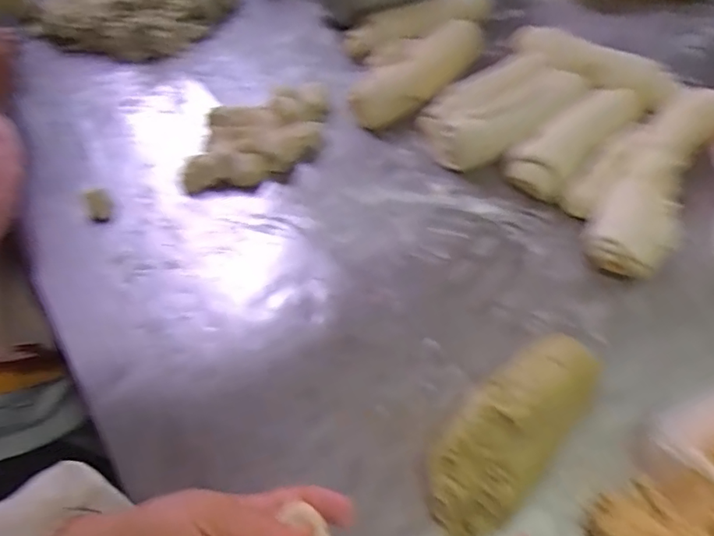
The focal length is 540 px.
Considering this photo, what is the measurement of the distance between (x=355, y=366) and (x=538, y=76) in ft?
1.384

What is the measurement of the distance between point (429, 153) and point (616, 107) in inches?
9.13

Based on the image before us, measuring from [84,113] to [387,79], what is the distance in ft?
1.397

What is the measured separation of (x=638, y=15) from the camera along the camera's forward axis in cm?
83.6

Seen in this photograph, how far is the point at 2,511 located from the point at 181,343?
234 mm

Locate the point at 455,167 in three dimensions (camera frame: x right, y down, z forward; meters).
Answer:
(0.115, -0.117, 0.627)

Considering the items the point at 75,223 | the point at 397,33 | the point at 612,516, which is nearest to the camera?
the point at 612,516

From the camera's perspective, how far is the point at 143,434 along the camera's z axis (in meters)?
0.485

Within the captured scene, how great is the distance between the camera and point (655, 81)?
0.678m

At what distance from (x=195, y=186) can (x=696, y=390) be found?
1.810 feet

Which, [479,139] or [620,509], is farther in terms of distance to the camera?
[479,139]

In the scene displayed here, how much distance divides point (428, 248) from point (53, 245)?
0.407 m

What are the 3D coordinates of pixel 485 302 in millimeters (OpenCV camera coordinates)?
(127, 34, 534)

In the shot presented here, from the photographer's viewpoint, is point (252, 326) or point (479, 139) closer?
point (252, 326)

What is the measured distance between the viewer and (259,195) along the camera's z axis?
648 mm

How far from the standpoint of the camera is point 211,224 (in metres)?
0.617

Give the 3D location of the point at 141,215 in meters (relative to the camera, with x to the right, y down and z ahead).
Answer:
(-0.250, -0.061, 0.624)

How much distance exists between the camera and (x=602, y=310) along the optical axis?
0.539 metres

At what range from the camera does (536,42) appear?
694 millimetres

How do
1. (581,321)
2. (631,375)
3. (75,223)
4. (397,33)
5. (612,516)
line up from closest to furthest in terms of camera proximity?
(612,516) < (631,375) < (581,321) < (75,223) < (397,33)

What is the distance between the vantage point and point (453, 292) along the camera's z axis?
0.541 m

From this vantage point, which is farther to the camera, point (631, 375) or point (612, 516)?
point (631, 375)

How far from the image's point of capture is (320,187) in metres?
0.631
